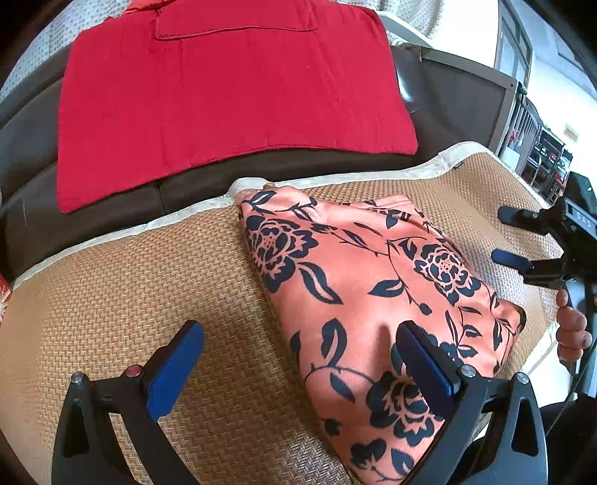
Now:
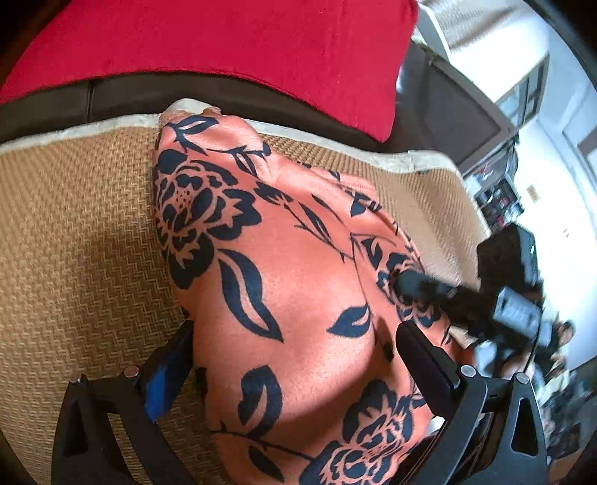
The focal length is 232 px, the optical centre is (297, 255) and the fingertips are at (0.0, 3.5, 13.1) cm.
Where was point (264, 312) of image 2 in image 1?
[329, 290]
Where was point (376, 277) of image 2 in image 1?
[413, 264]
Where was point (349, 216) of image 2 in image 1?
[385, 229]
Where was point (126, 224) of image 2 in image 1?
[228, 276]
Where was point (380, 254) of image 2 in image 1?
[415, 248]
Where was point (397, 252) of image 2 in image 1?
[429, 244]
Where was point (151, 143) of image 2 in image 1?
[228, 218]
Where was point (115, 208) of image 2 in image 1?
[216, 268]
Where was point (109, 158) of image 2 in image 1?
[200, 236]
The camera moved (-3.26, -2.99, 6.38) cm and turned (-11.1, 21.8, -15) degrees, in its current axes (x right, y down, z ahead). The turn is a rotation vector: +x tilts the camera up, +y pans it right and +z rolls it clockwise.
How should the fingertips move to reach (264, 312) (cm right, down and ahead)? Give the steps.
In image 1: (329, 290)
Lens distortion: small
Without the rotation = (329, 290) rotated by (11.1, -21.8, 15) degrees = (236, 240)
Shift in y = 240 - 312 = -72 px
Pixels from centre = 240 - 255 = -15 px
Depth = (focal length * move down - pixels from centre * move ahead) / shift = (232 * (-2.99) - (-15) * 6.38) / (-72) = (-693.68 - (-95.7)) / (-72) = -597.98 / (-72) = 8.3 cm
Right of the camera = (x - centre x) * depth / focal length = (264 - 297) * 8.3 / 232 = -1.2 cm
Down from the camera = (y - centre y) * depth / focal length = (312 - 255) * 8.3 / 232 = 2.0 cm
Offset = (right, down, depth) - fingertips = (-1.2, 2.0, 8.3) - (0.0, 3.5, 13.1) = (-1.2, -1.5, -4.8) cm
Is that point where the fingertips would close? no
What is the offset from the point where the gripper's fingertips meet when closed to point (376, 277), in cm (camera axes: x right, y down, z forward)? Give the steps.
In image 1: (413, 264)
Lens distortion: too large to triangulate
Depth by eye ~ 15.3 cm
Right of the camera ~ 5.5 cm
Down from the camera ~ 1.5 cm
Offset = (right, down, depth) - fingertips = (5.5, 1.5, 15.3) - (0.0, 3.5, 13.1) = (5.5, -2.0, 2.2) cm
Is that point where the fingertips would close? no
